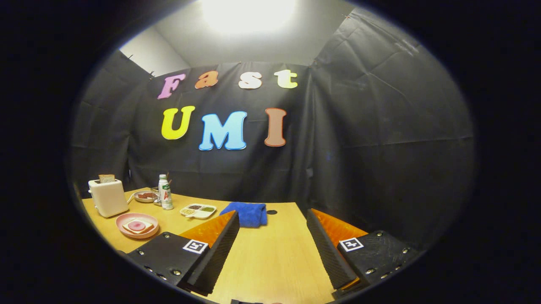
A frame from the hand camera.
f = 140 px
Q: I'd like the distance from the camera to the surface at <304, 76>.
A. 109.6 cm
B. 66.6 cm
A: B
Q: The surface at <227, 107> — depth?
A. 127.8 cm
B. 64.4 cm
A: B
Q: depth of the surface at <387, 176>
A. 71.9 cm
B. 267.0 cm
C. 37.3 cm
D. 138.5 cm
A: C
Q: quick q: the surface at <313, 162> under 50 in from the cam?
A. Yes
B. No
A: A
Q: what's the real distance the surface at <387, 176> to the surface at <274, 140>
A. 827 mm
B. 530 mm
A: B
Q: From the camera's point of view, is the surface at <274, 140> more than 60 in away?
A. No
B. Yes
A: A
